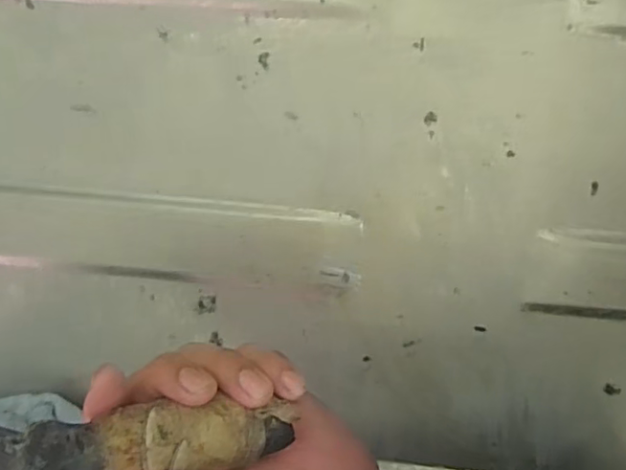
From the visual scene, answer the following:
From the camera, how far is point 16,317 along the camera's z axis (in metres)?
0.368

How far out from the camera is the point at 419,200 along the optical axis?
0.349 meters

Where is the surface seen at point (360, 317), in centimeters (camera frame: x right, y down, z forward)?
(2.9, 5.1, 36.3)

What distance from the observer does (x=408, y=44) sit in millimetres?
334

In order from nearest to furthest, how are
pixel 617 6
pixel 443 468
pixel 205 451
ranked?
pixel 205 451
pixel 617 6
pixel 443 468

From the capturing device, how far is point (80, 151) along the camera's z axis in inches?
13.78

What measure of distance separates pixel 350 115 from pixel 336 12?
0.055 metres

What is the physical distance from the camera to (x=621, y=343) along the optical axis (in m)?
0.364

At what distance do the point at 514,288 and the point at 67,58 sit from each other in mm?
293

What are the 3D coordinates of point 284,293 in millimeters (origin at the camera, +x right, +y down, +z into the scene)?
(-17, 35, 355)

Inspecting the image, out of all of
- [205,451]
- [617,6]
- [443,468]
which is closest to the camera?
[205,451]

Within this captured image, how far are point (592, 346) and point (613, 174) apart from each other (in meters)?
0.102

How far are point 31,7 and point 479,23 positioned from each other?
0.820 feet

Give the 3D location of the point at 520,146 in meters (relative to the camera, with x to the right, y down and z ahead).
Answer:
(0.116, -0.049, 0.344)

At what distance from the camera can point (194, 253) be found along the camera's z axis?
351 millimetres

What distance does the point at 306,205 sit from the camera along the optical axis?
13.76 inches

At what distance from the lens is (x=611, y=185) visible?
349 mm

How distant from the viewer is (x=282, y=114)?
0.341 m

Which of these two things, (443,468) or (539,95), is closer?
(539,95)

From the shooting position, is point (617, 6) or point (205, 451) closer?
point (205, 451)

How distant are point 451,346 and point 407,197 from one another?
9.5 cm

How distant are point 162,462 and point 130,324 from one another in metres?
0.155

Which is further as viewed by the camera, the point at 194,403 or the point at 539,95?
the point at 539,95
